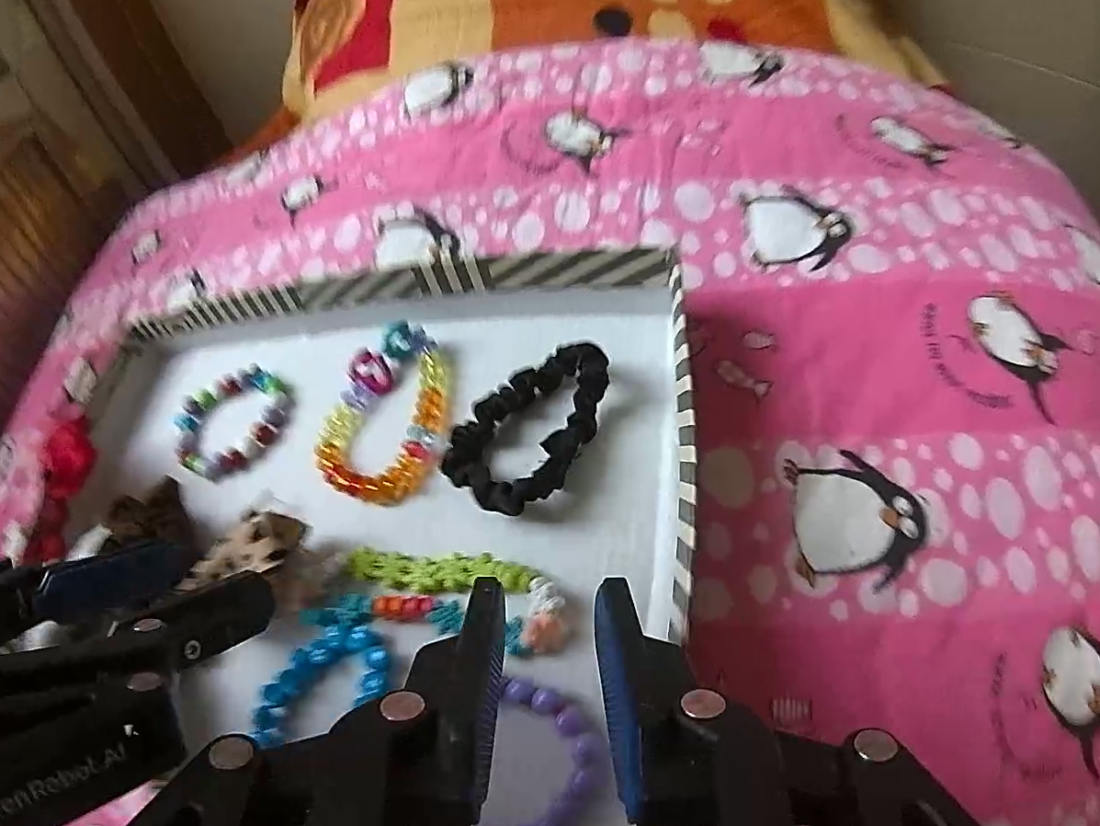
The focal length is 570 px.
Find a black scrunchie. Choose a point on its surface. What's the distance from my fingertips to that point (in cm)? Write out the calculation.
Where the fingertips would meet: pixel (543, 609), depth ~ 12.9 cm
Black scrunchie: pixel (582, 362), depth ~ 20.3 cm
Ahead = object depth - fingertip depth = 20.3 - 12.9 = 7.4 cm
Right of the fingertips ~ 1.5 cm
Down from the fingertips ~ -6.9 cm
Total distance = sqrt(ahead**2 + right**2 + down**2) = sqrt(7.4**2 + 1.5**2 + (-6.9)**2) = 10.2 cm
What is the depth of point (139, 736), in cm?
7.6
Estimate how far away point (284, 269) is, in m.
0.31
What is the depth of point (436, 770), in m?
0.07
